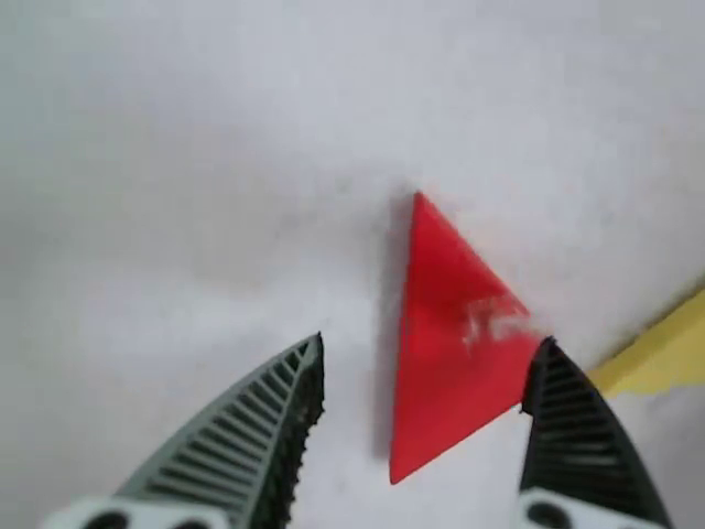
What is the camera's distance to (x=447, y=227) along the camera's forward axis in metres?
0.135

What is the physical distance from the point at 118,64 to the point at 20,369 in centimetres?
10.3

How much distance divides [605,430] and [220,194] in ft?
0.343

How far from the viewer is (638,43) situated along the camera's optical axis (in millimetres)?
117

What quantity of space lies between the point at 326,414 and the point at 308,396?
5.8cm

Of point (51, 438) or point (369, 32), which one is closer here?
point (369, 32)

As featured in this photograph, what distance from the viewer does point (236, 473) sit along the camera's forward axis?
0.277 ft

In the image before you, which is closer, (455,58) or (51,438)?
(455,58)

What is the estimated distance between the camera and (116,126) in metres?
0.127

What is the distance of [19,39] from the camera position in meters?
0.118

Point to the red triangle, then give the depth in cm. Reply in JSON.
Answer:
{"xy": [452, 277], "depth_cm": 13.9}

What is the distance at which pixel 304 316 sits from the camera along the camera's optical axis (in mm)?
150

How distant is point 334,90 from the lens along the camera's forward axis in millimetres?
122

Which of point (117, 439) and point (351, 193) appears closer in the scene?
point (351, 193)

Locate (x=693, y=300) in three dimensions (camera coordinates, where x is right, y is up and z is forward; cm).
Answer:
(9.8, -1.0, 14.3)

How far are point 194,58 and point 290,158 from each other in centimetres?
3.2

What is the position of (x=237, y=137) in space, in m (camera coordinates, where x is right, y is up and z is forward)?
(-0.029, 0.033, 0.128)

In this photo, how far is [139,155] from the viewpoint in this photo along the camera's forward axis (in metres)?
0.130
